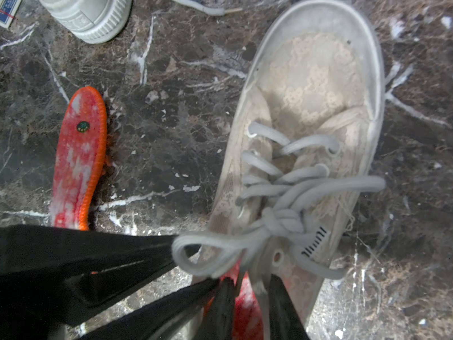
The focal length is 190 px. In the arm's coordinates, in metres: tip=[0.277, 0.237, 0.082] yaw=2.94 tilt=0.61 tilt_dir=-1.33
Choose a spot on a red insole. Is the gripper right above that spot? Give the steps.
Red insole: pixel (247, 306)
Where the gripper would land: (252, 280)
Error right in the image ~ -0.004 m
Error up in the image ~ -0.015 m
Image right, in the arm's axes = (cos(yaw), sin(yaw)) = (cos(2.94), sin(2.94)) = (-0.980, 0.200)
Image up, in the arm's axes = (-sin(yaw), cos(yaw)) = (-0.200, -0.980)
Move = error right * image right + error up * image up = -0.004 * (-0.980, 0.200) + (-0.015) * (-0.200, -0.980) = (0.007, 0.014) m
Goal = tip + move = (0.277, 0.237) + (0.007, 0.014) = (0.284, 0.251) m
Length of the move = sqrt(0.007**2 + 0.014**2) = 0.016 m
Lined up (within 0.02 m)? 0.016 < 0.02, so yes
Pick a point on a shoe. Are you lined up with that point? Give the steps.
Shoe: pixel (309, 96)
Where the gripper would land: (252, 280)
Error right in the image ~ 0.031 m
Error up in the image ~ 0.100 m
Image right, in the arm's axes = (cos(yaw), sin(yaw)) = (cos(2.94), sin(2.94)) = (-0.980, 0.200)
Image up, in the arm's axes = (-sin(yaw), cos(yaw)) = (-0.200, -0.980)
Move = error right * image right + error up * image up = 0.031 * (-0.980, 0.200) + 0.100 * (-0.200, -0.980) = (-0.050, -0.092) m
Goal = tip + move = (0.277, 0.237) + (-0.050, -0.092) = (0.227, 0.145) m
Length of the move = sqrt((-0.050)**2 + (-0.092)**2) = 0.105 m
Lined up (within 0.02 m)? 0.105 >= 0.02, so no
